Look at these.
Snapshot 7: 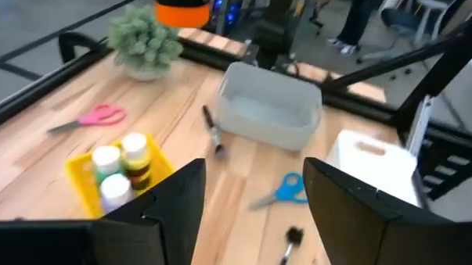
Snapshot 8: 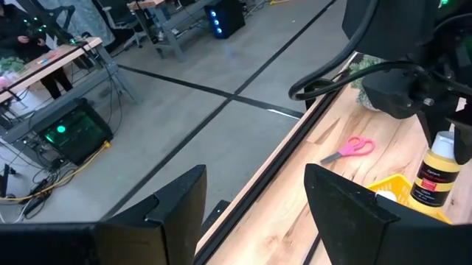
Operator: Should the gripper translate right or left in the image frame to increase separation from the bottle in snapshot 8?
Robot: left
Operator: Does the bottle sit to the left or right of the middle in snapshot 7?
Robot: left
